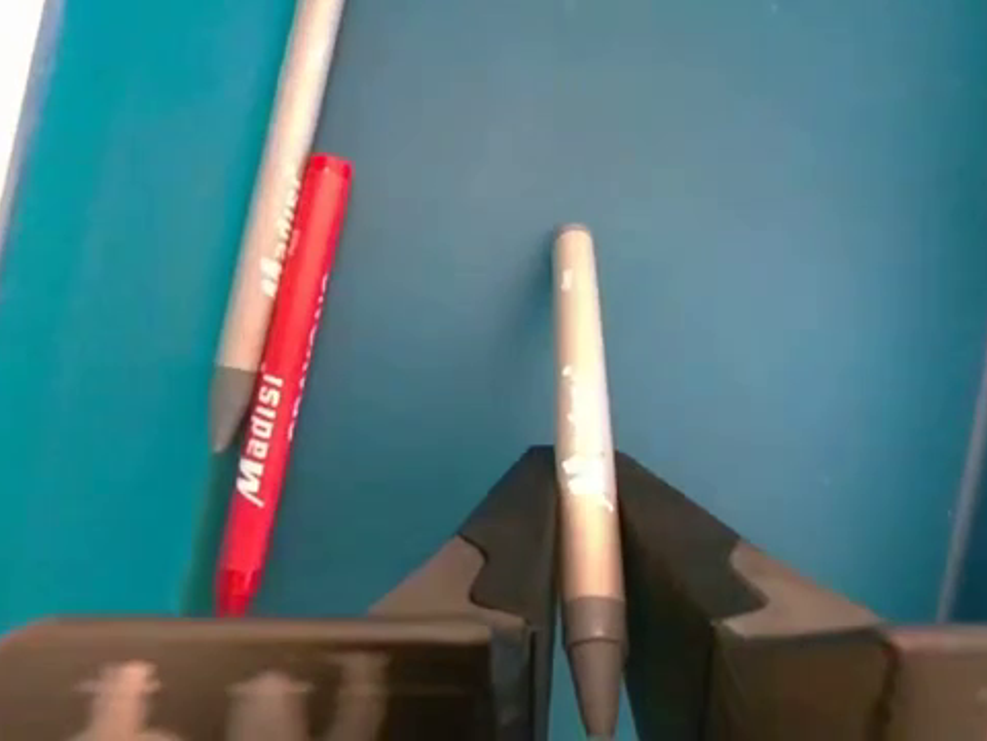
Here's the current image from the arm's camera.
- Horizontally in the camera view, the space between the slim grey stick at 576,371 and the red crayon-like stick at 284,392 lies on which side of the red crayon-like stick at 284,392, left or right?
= right
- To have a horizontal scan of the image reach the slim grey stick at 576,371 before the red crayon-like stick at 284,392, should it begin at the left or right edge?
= right
